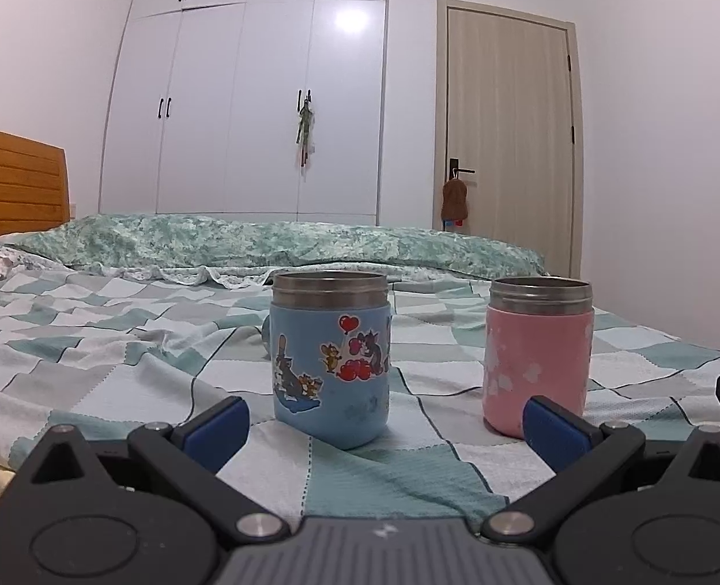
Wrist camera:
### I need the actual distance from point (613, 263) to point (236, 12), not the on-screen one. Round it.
~264 cm

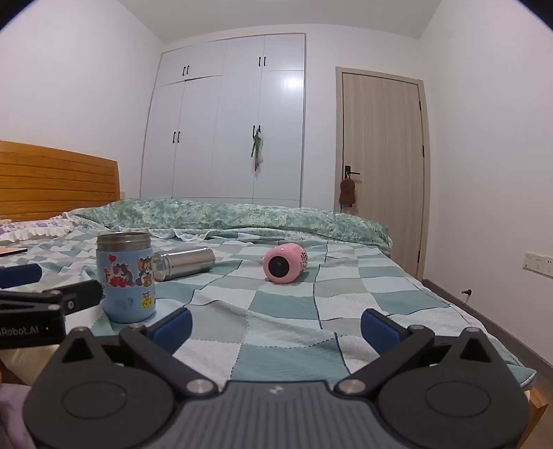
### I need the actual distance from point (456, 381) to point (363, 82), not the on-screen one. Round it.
~271 cm

